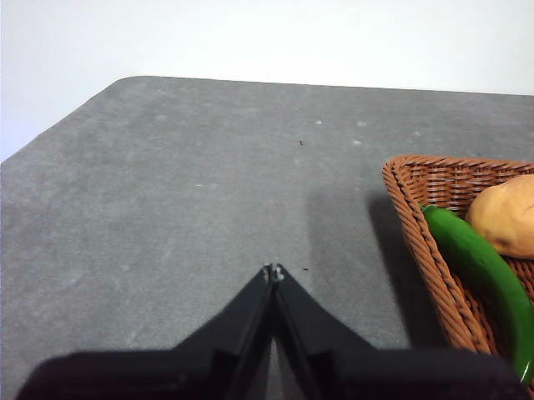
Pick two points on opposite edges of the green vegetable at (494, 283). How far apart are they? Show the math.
True span ≈ 2.8 cm
Edge pixels: (476, 294), (514, 272)
Span in pixels = √((514 − 476)² + (294 − 272)²) = 44 px
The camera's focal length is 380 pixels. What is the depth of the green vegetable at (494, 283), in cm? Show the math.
Depth = focal length × true span ÷ span in pixels = 380 × 2.8 ÷ 44 = 24.2 cm
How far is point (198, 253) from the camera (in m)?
0.31
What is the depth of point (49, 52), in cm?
70.1
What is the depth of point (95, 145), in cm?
46.8
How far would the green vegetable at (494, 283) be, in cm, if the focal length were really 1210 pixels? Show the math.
Depth = focal length × true span ÷ span in pixels = 1210 × 2.8 ÷ 44 = 77.0 cm
